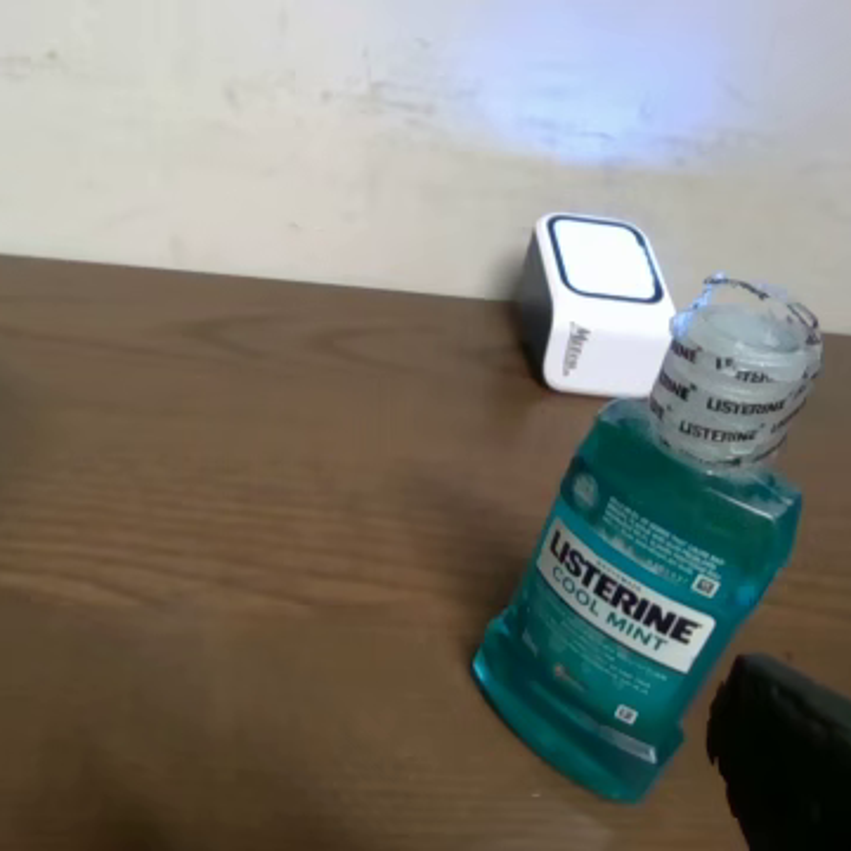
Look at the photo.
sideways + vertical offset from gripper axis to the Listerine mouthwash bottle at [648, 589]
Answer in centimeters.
To line the gripper up with the Listerine mouthwash bottle at [648, 589] in its own frame, it should move 9.2 cm to the right and 7.1 cm down.

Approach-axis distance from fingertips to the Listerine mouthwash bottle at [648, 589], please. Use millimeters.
Measured along the approach axis, the fingertips are short of the Listerine mouthwash bottle at [648, 589] by 113 mm.

